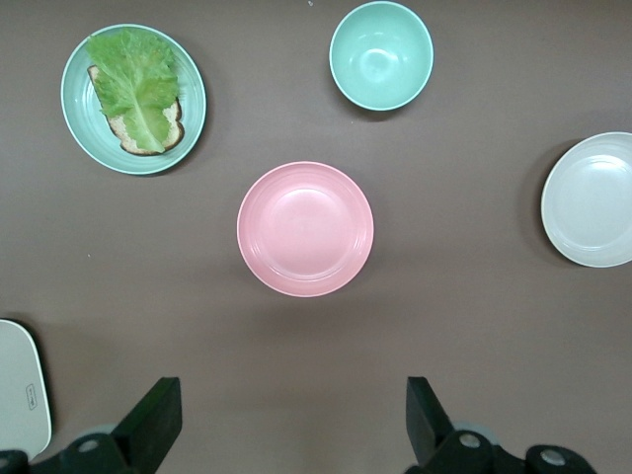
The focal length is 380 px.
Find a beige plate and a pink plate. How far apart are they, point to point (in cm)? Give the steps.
Beige plate: at (592, 200), depth ≈ 56.9 cm
Pink plate: at (304, 230), depth ≈ 57.6 cm
Difference across the image ≈ 43.3 cm
Depth difference = 57.6 - 56.9 = 0.7 cm
Distance = √(difference across the image² + depth difference²) = √(43.3² + 0.7²) = 43.3 cm
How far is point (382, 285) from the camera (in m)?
0.592
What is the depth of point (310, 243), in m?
0.579
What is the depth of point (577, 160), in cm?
55.6
